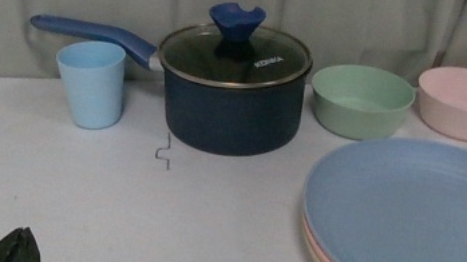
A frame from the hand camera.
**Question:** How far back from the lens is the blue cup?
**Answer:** 63.3 cm

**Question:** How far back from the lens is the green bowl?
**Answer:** 58.6 cm

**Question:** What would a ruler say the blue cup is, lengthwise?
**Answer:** 10.2 cm

